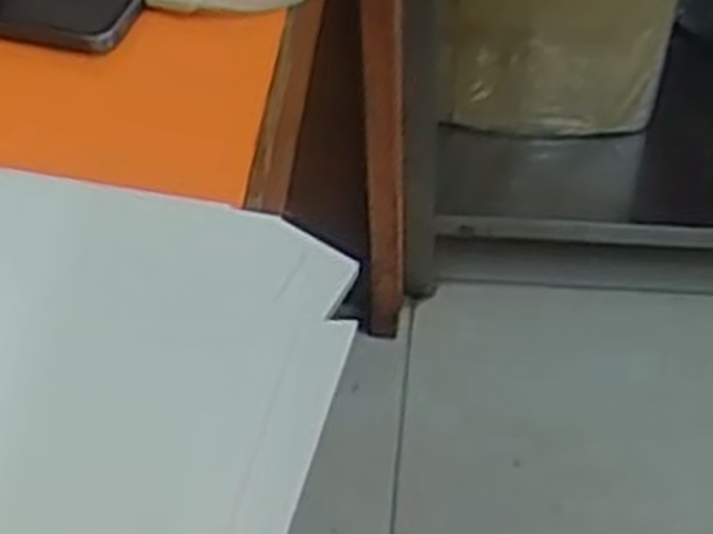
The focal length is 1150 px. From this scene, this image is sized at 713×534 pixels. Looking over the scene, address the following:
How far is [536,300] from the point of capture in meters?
1.40

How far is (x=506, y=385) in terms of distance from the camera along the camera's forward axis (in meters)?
1.34

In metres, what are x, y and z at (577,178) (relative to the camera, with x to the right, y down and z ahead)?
(0.263, -0.106, 1.382)

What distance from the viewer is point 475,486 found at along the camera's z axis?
125.1 cm

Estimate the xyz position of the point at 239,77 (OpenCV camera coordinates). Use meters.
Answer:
(-0.049, -0.080, 0.481)

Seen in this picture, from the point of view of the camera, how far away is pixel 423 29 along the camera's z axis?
4.216 ft

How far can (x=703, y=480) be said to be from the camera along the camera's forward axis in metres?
1.24

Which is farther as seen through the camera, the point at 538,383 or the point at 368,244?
the point at 538,383

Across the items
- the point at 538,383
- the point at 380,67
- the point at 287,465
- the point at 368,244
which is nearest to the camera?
the point at 287,465

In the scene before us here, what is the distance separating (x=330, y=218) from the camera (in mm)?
1171

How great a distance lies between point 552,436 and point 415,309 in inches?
8.99

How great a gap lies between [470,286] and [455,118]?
0.21 metres

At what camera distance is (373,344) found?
1.35m

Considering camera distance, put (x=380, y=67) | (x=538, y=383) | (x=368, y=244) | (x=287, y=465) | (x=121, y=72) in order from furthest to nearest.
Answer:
(x=538, y=383), (x=368, y=244), (x=380, y=67), (x=121, y=72), (x=287, y=465)

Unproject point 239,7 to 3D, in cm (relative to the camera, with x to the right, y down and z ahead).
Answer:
(-4.8, -10.6, 46.5)

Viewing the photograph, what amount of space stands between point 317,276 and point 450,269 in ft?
3.46

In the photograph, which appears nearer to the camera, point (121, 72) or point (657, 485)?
point (121, 72)

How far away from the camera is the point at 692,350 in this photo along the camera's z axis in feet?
4.39

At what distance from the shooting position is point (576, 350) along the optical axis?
1.35 meters

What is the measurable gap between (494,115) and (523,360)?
0.29 metres

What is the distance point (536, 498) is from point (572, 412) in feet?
0.40

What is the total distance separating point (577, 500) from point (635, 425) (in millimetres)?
118

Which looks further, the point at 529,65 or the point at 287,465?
the point at 529,65
